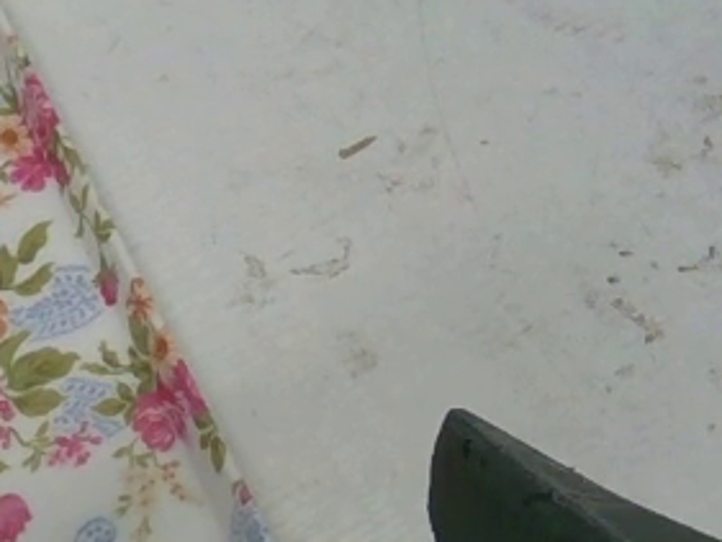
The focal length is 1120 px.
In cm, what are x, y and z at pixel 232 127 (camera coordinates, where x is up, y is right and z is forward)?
(4.6, -4.2, 35.8)

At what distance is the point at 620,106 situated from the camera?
358 mm

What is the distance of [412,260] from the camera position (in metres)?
0.34

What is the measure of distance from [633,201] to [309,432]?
0.380 feet

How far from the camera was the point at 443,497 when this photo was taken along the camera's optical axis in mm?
146

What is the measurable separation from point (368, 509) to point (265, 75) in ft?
0.48

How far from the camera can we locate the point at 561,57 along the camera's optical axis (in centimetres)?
36.7

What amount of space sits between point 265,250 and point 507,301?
71 mm

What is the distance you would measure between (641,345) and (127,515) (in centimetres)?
14.8

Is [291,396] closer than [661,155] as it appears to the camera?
Yes

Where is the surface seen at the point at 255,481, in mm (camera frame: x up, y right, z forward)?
(-58, -30, 306)

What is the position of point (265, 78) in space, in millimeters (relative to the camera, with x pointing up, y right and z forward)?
(63, -32, 366)

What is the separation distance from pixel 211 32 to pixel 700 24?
0.15m

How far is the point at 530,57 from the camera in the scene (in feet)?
1.21

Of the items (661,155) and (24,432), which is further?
(661,155)

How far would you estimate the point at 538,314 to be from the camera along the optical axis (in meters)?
0.33

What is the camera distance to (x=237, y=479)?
0.29 metres

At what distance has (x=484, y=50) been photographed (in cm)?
36.9

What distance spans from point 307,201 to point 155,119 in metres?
0.06

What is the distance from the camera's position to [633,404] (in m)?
0.32
